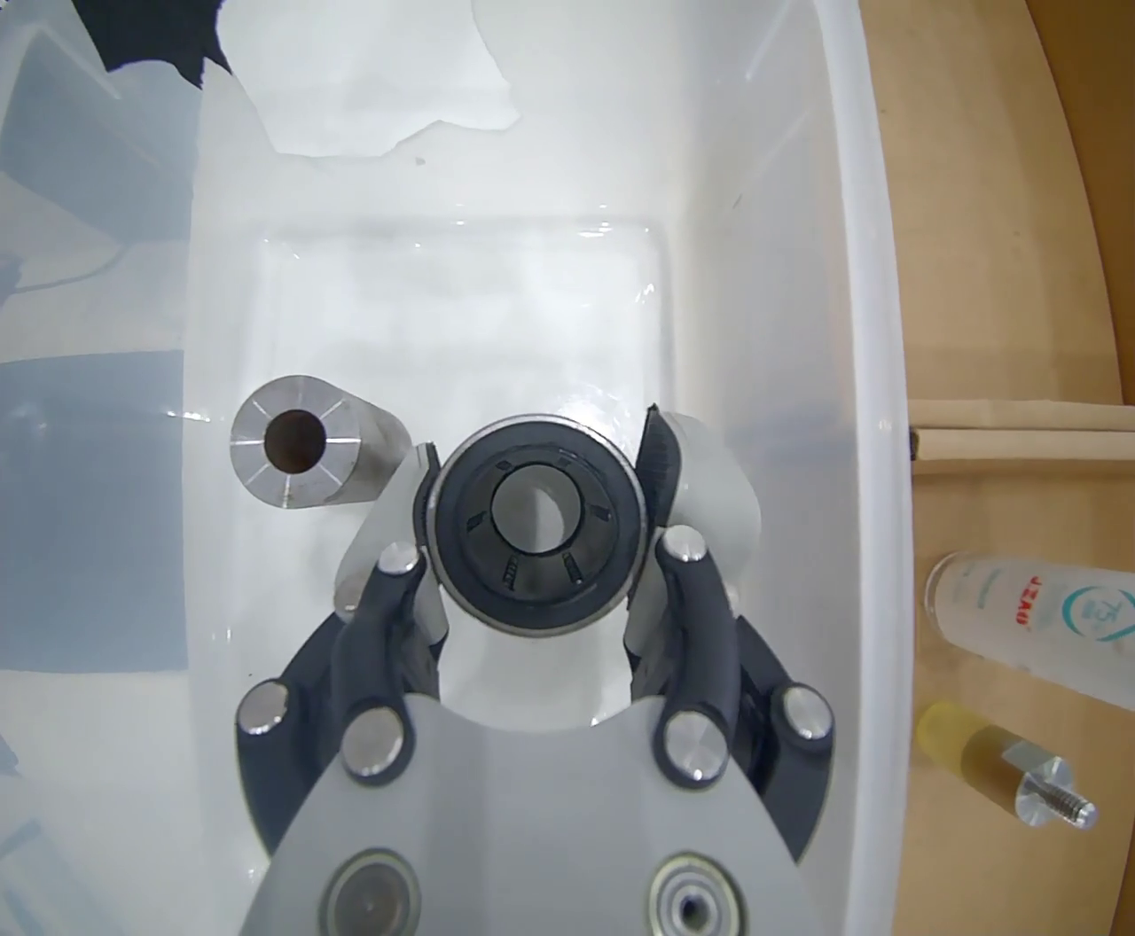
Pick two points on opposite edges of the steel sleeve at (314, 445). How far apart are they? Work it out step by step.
Actual span ~ 3.6 cm
Edges: (284, 507), (342, 391)
Span in pixels = sqrt((342 - 284)**2 + (507 - 391)**2) = 130 px
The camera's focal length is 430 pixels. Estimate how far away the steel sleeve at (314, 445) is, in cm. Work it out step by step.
Depth = focal length * actual span / span in pixels = 430 * 3.6 / 130 = 11.9 cm
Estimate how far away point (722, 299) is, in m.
0.130
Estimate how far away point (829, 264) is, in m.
0.079
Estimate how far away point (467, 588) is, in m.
0.098
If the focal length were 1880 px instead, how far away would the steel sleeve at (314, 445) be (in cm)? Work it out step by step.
Depth = focal length * actual span / span in pixels = 1880 * 3.6 / 130 = 52.1 cm
